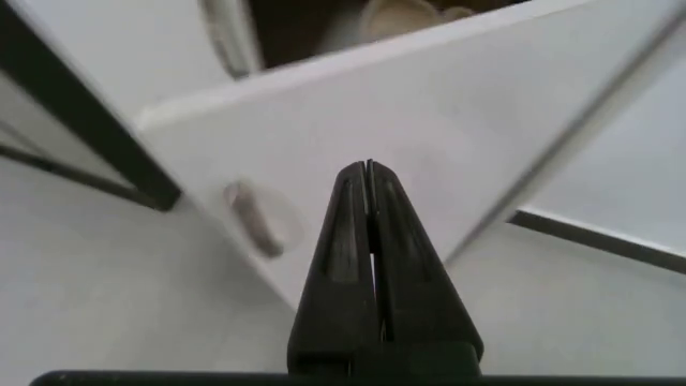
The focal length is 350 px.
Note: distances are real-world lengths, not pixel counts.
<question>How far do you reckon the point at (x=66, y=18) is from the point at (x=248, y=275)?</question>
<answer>713 mm.</answer>
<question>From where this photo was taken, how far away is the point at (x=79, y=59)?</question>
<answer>345 mm.</answer>
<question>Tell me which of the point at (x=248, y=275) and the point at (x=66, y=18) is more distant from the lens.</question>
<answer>The point at (x=248, y=275).</answer>
